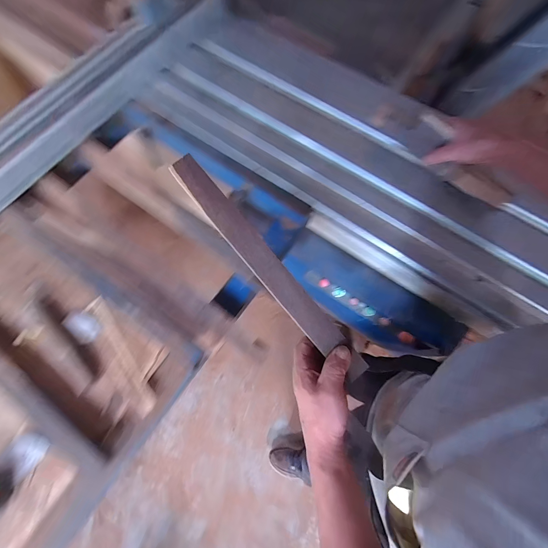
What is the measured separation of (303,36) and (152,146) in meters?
0.480

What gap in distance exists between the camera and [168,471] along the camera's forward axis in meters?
1.144

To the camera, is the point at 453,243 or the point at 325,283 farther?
the point at 325,283

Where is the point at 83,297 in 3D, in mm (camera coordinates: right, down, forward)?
(-364, 46, 522)

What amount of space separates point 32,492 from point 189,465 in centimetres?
84.8

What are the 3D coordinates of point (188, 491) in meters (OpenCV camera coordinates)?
(-0.353, 0.897, 1.128)

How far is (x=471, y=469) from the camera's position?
18.8cm

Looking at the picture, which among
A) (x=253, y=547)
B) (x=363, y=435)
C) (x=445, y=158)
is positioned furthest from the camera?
(x=253, y=547)

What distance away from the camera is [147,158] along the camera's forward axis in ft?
2.031

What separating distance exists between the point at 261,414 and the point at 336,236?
0.931m

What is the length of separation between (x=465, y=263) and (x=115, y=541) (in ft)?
5.053

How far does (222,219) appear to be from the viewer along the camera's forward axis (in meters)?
0.355

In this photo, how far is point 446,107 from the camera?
685mm

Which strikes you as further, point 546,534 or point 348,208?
point 348,208

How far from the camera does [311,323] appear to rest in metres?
0.348

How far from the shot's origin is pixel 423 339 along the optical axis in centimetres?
67.9

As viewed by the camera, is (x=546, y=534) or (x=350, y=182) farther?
(x=350, y=182)

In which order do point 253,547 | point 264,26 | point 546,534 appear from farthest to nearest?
point 253,547, point 264,26, point 546,534

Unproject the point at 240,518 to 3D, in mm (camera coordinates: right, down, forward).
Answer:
(-135, 986, 1104)

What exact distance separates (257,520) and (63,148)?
1.413m

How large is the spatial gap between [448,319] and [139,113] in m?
0.858

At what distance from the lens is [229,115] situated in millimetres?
625

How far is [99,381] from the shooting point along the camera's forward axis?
18.97 inches
